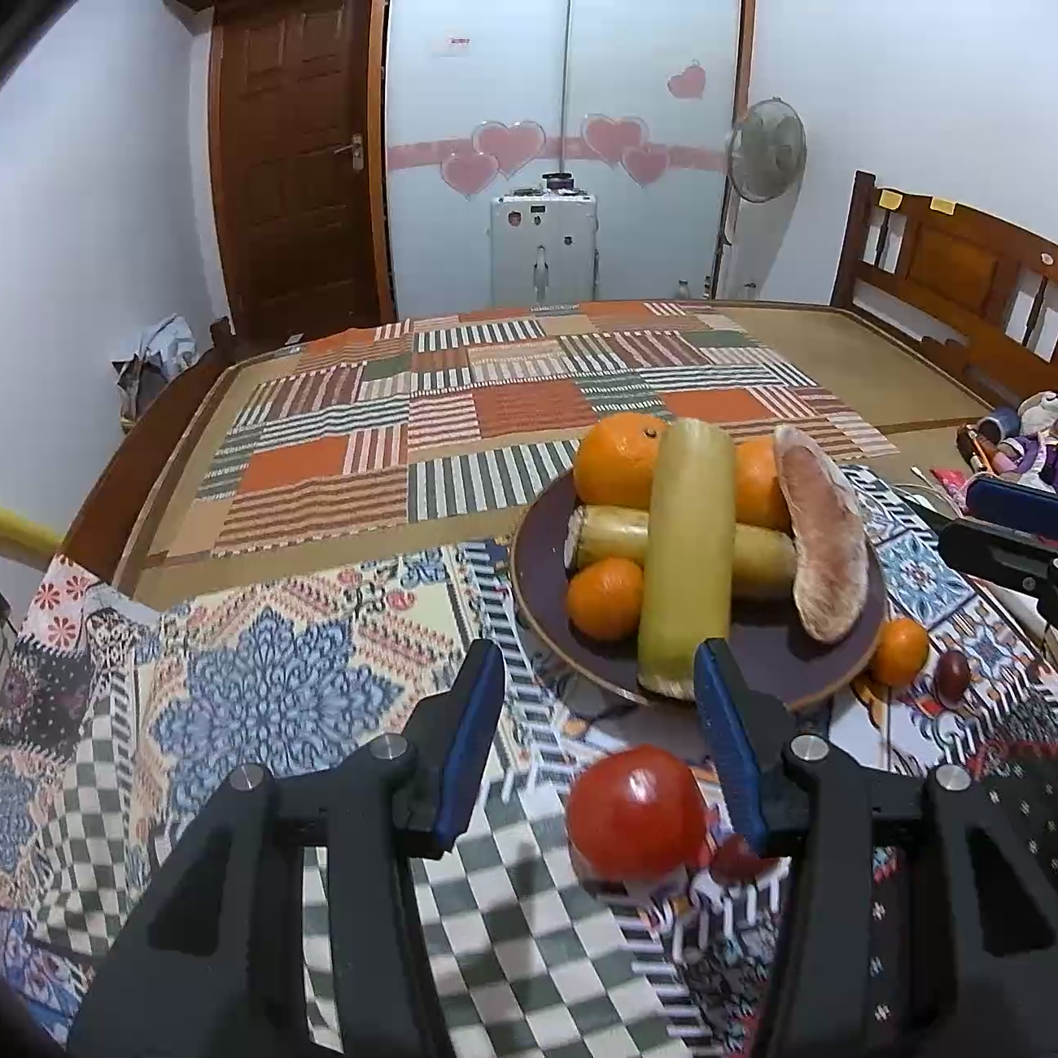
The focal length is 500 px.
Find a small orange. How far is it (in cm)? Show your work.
Position in the image: (602, 601)
Edges: (599, 640), (609, 557)
Size in pixels = √((609 - 599)² + (640 - 557)²) = 84 px
Real size ≈ 3.5 cm
Depth = focal length · real size / size in pixels = 500 · 3.5 / 84 = 20.8 cm
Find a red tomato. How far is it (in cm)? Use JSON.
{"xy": [634, 817], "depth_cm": 13.1}
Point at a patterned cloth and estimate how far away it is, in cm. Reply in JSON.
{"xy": [413, 420], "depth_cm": 75.1}
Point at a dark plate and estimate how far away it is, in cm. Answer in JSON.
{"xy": [784, 662], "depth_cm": 21.2}
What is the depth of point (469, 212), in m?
1.64
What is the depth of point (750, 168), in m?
1.35
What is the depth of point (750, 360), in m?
1.01
